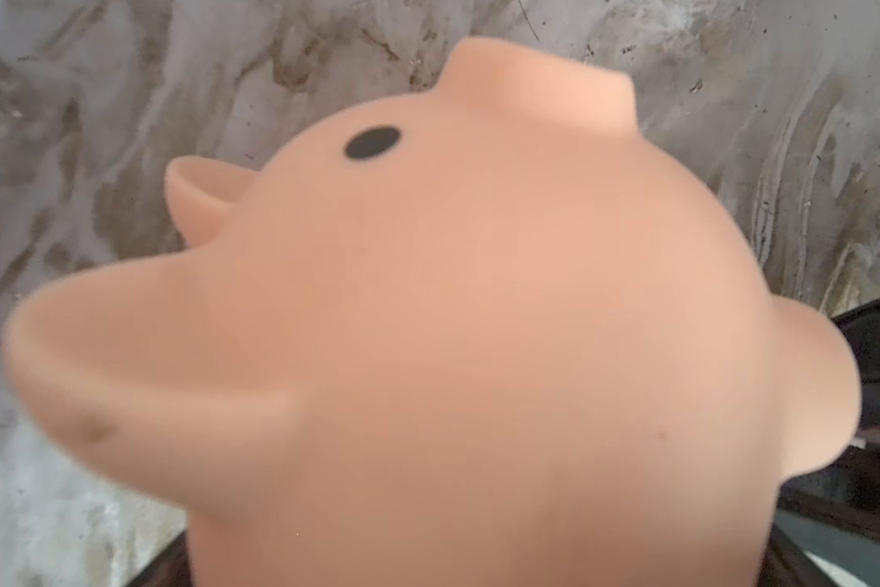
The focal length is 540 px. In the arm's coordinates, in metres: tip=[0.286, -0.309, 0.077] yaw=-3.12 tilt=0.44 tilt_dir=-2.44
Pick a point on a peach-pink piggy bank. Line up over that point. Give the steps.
Peach-pink piggy bank: at (472, 394)
Where the gripper would land: (406, 387)
Gap right in the picture ≈ -0.011 m (as if seen from straight overhead; perspective puts the point's pixel right of the landing spot)
Gap up in the picture ≈ 0.042 m
Picture right, in the arm's axes = (cos(yaw), sin(yaw)) = (cos(-3.12), sin(-3.12)) = (-1.000, -0.022)
Picture up, in the arm's axes = (-sin(yaw), cos(yaw)) = (0.022, -1.000)
Move = gap right × picture right + gap up × picture up = -0.011 × (-1.000, -0.022) + 0.042 × (0.022, -1.000) = (0.012, -0.042) m
Target = tip + move = (0.286, -0.309) + (0.012, -0.042) = (0.298, -0.351) m
Length of the move = √(0.012² + (-0.042)²) = 0.044 m
Lined up before the move (within 0.02 m)? 0.044 ≥ 0.02, so no
